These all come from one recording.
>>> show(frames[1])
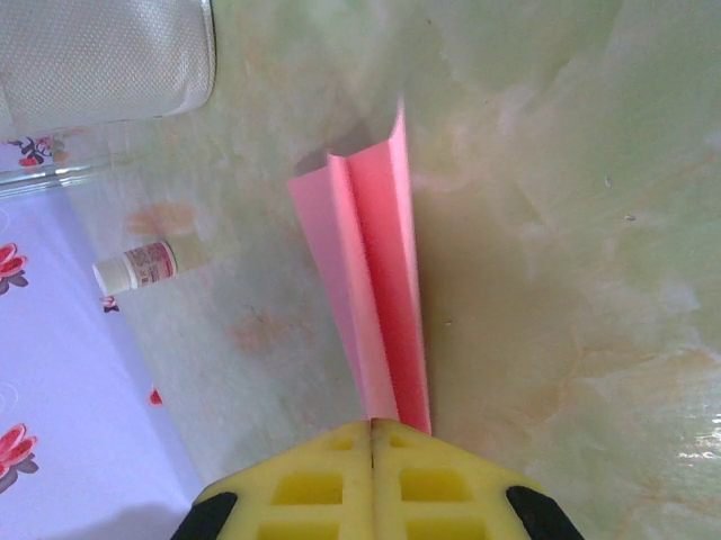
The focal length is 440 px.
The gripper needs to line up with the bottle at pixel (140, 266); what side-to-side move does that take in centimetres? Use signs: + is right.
-16.3
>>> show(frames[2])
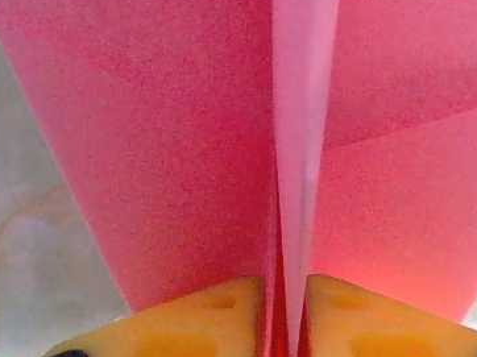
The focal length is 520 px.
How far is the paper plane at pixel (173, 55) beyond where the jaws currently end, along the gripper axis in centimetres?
1.5
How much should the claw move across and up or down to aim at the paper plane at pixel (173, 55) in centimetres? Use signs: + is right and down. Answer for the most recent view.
-2.0, -3.6
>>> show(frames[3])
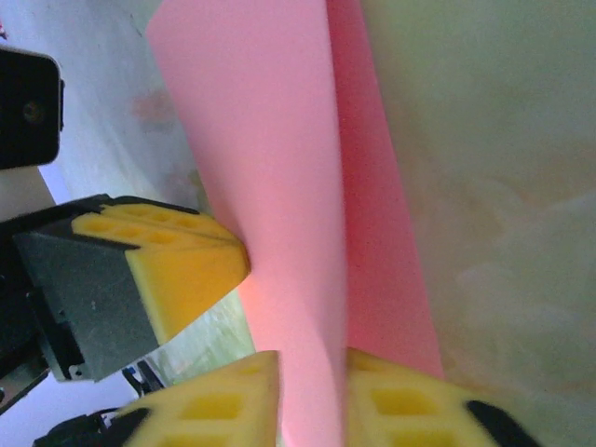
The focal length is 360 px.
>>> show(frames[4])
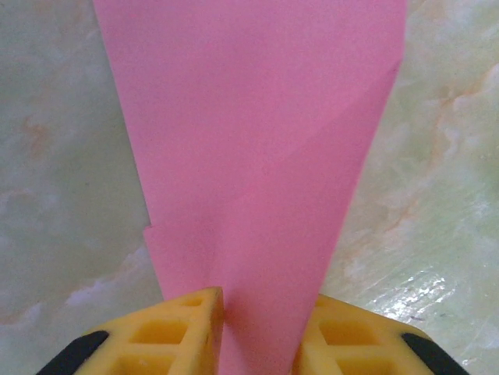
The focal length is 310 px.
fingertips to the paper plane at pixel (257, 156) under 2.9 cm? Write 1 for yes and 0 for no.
0
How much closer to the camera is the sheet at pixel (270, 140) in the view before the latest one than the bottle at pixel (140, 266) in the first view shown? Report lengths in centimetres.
20.9
